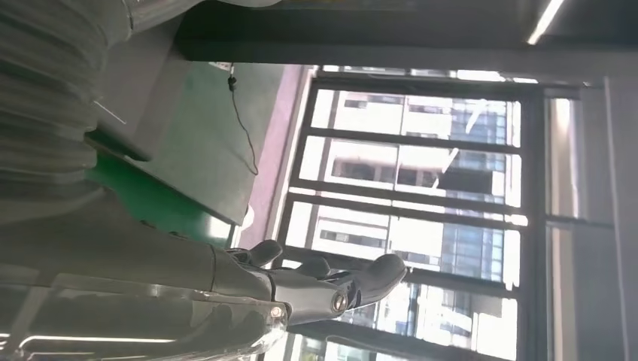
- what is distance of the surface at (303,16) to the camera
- Approximately 33.9 centimeters
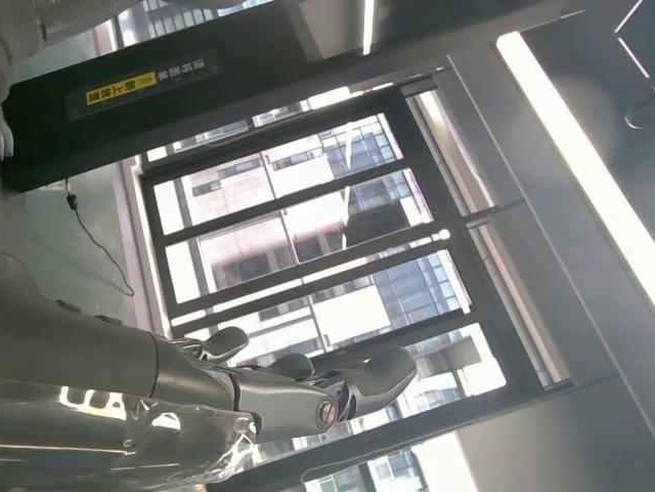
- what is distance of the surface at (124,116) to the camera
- Approximately 47.7 centimeters
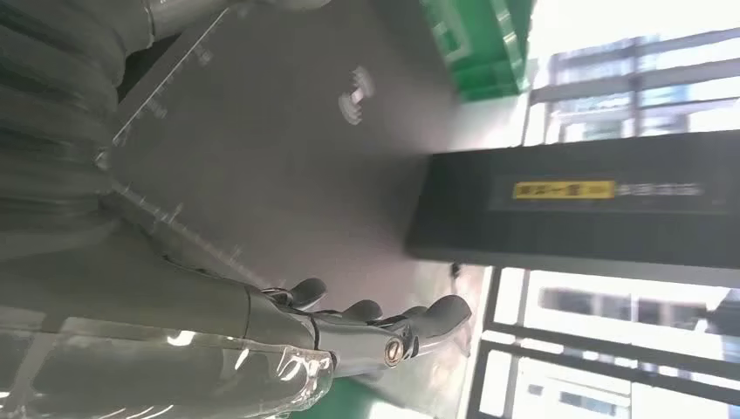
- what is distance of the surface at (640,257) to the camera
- Approximately 28.5 centimeters
